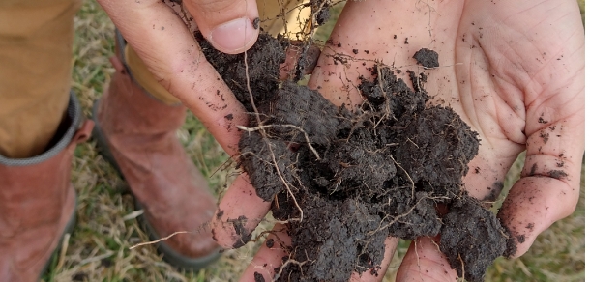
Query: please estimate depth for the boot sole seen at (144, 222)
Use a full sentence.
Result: The boot sole seen at (144, 222) is at a depth of 914 millimetres.
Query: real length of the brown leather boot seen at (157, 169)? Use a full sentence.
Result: The estimated length of the brown leather boot seen at (157, 169) is 293 millimetres.
